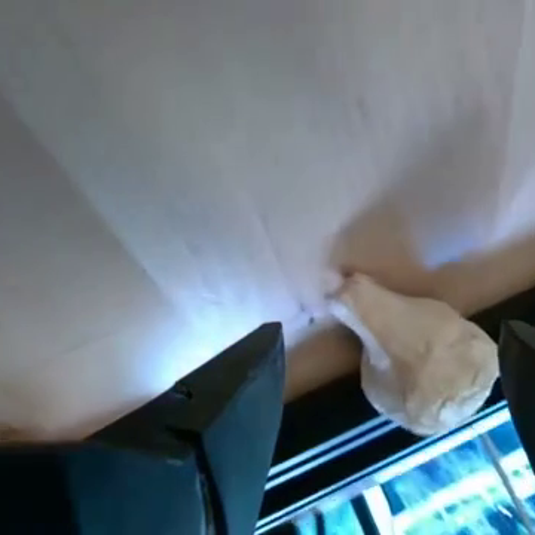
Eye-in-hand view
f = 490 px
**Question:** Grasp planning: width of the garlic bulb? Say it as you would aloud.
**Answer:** four centimetres

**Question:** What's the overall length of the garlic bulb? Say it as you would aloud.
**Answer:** six centimetres

